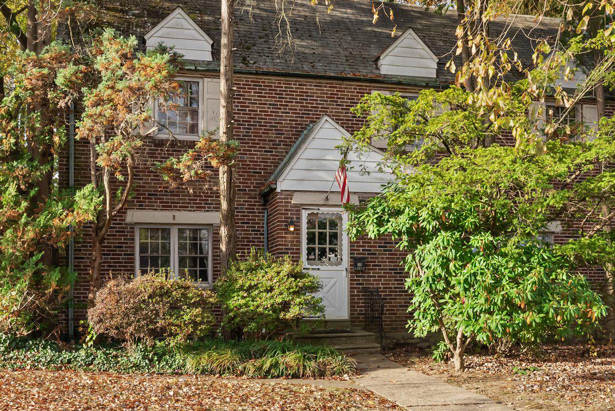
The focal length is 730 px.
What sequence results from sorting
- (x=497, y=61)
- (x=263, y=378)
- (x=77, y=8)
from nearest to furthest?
(x=263, y=378) < (x=77, y=8) < (x=497, y=61)

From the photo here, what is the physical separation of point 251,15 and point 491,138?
20.3ft

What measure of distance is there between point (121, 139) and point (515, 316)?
6843 millimetres

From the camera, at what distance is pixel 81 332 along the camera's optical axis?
46.3 ft

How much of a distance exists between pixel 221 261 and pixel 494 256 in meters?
5.07

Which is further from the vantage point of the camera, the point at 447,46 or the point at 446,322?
the point at 447,46

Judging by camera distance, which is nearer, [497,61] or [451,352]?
[451,352]

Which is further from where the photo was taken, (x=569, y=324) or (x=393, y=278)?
(x=393, y=278)

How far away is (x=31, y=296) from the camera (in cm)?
1221

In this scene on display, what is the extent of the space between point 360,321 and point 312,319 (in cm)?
135

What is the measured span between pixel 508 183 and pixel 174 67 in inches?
225

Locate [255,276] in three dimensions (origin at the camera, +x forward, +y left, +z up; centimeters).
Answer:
(1247, 87, -117)

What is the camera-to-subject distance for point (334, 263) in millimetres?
15210

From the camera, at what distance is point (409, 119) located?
11.8m

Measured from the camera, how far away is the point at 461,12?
49.2 ft

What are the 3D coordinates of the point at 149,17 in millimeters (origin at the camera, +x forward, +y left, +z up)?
(15812, 3432, 4091)

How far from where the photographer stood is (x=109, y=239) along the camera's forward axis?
47.6ft

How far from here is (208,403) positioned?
9349 mm

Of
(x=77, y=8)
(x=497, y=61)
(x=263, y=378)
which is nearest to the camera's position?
(x=263, y=378)

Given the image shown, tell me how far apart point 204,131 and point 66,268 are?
3.72 meters

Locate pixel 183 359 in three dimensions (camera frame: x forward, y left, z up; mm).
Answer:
(11888, 1946, -2422)

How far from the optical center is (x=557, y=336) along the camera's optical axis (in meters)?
11.6

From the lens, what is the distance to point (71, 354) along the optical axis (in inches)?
482
